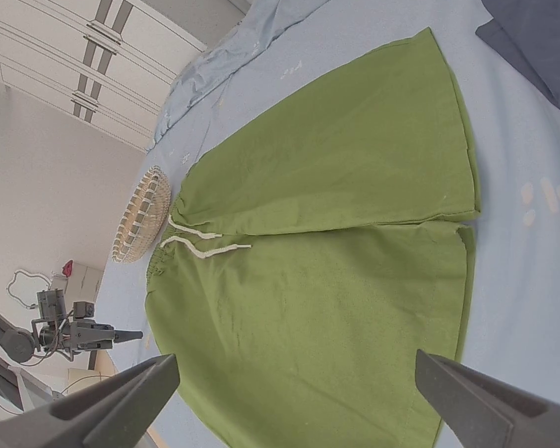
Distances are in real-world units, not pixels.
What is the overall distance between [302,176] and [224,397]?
0.253 meters

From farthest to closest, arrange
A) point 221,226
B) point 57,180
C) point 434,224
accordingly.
point 57,180
point 221,226
point 434,224

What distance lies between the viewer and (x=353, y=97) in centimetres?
27.2

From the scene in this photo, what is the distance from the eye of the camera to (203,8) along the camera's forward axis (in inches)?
47.08

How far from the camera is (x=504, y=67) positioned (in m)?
0.163

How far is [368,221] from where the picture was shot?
0.183m

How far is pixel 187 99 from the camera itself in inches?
35.97

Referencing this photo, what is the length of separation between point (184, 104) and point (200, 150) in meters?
0.447

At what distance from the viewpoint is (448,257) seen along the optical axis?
151mm

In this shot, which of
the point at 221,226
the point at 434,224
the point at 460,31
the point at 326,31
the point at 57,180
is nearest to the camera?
the point at 434,224

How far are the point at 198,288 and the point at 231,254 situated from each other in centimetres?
8.2

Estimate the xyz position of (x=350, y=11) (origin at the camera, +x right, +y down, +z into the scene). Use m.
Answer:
(0.125, -0.390, 0.380)

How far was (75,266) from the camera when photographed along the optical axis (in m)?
2.587

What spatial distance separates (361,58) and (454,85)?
0.133 m

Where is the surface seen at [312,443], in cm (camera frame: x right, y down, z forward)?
(2.4, 17.6, 16.5)

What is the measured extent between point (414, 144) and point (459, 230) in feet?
0.298

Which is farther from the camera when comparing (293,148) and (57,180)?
(57,180)

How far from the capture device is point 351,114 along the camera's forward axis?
26.8 cm

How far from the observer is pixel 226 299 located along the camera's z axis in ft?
0.951

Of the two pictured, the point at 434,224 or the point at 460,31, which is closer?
the point at 434,224

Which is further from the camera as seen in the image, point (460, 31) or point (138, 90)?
point (138, 90)

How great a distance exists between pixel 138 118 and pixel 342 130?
215.9 centimetres

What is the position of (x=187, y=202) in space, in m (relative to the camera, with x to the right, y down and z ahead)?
(-0.162, -0.038, 0.437)
